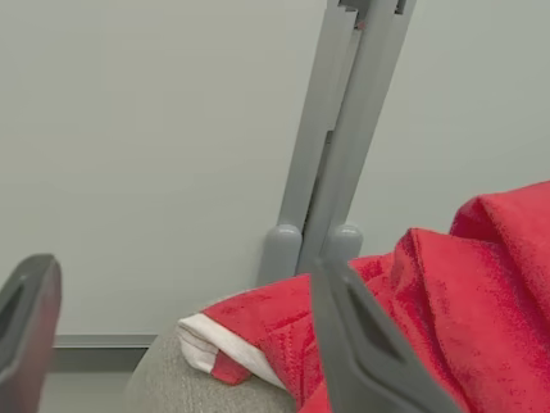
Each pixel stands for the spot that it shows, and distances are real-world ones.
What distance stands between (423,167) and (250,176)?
0.18m

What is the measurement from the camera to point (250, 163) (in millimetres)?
637

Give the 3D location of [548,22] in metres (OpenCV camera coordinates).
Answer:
(0.251, -0.171, 0.642)

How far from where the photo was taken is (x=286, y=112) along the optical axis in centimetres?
62.1

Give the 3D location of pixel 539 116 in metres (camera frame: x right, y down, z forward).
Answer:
(0.262, -0.090, 0.693)

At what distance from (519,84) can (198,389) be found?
1.595 ft

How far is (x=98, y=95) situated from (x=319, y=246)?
293 millimetres

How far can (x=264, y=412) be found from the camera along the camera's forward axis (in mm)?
309

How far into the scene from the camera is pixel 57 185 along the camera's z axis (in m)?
0.59

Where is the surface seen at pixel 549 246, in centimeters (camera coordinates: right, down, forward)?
(9.1, 1.4, 23.2)

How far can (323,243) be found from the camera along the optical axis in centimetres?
70.3

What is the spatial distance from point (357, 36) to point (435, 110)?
4.51 inches

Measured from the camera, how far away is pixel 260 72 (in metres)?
0.59

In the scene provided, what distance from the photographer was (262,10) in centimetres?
56.5

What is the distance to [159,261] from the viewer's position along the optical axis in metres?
0.67

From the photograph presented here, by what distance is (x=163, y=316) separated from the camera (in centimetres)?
70.4

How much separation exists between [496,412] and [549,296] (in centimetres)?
4.2
